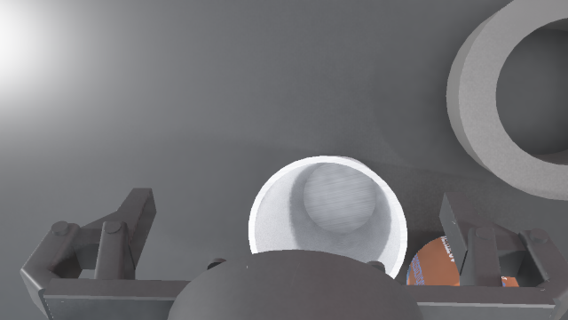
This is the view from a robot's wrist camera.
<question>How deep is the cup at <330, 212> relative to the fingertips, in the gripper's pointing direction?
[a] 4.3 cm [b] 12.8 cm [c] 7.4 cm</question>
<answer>[b] 12.8 cm</answer>
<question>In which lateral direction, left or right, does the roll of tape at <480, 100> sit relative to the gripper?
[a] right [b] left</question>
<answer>[a] right</answer>
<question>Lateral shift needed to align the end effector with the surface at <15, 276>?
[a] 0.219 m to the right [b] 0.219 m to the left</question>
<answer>[b] 0.219 m to the left</answer>
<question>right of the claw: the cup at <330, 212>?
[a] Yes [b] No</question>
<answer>[a] Yes</answer>
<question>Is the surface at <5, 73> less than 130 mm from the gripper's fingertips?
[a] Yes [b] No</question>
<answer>[b] No</answer>
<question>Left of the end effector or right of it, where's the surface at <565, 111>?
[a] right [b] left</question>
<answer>[a] right</answer>
